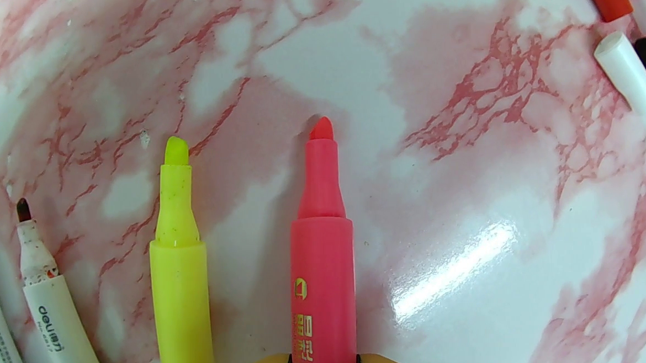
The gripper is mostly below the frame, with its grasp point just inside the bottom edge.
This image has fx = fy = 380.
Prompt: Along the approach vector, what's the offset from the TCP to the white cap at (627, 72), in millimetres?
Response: 37

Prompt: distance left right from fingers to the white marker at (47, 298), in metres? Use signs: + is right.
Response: -0.074

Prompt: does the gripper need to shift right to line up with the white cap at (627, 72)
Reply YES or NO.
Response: YES

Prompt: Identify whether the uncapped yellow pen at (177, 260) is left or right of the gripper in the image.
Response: left

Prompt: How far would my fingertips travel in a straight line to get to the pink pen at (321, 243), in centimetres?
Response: 3.5

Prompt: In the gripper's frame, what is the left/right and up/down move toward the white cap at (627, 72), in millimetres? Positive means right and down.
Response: [117, -76]

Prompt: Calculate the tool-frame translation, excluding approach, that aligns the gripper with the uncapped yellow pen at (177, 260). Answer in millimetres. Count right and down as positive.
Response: [-29, -29]

